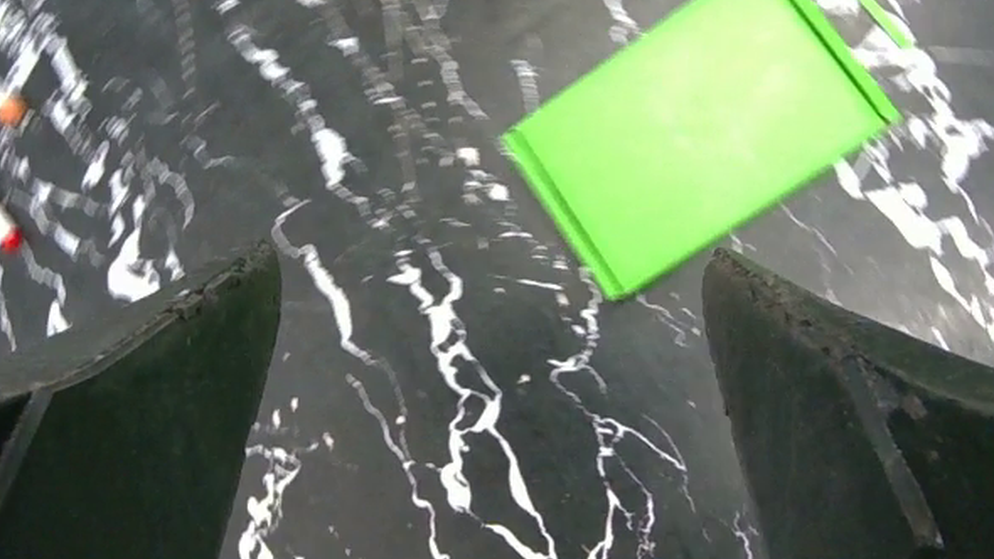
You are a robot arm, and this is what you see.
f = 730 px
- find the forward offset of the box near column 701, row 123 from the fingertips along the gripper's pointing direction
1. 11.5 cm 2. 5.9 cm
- 1
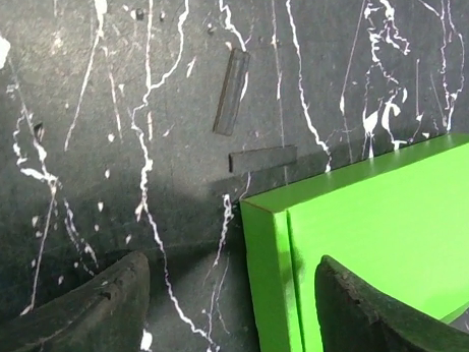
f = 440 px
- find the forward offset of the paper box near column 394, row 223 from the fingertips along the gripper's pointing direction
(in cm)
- 2.6 cm
